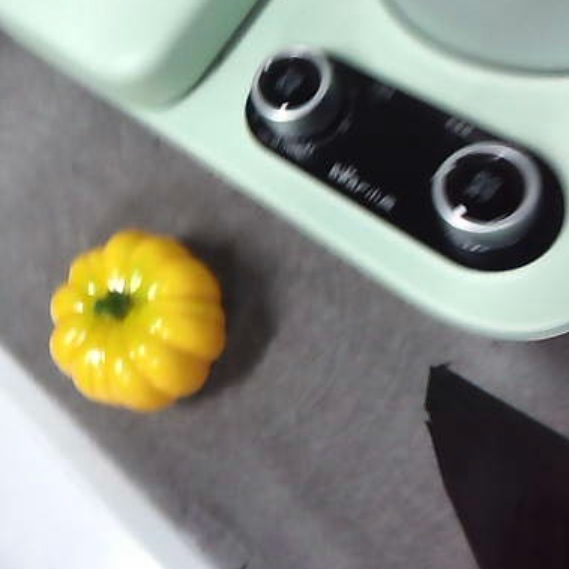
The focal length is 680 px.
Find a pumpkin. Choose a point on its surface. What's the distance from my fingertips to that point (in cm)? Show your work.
Where the fingertips would meet: at (209, 391), depth ≈ 12.3 cm
Pumpkin: at (135, 319), depth ≈ 29.3 cm
Forward = object depth - fingertip depth = 29.3 - 12.3 = 17.0 cm
Right of the fingertips ≈ -3.1 cm
Down from the fingertips ≈ 0.9 cm
Total distance = √(forward² + right² + down²) = √(17.0² + (-3.1)² + 0.9²) = 17.3 cm
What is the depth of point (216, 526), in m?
0.302
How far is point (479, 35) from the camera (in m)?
0.242
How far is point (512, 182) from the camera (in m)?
0.226
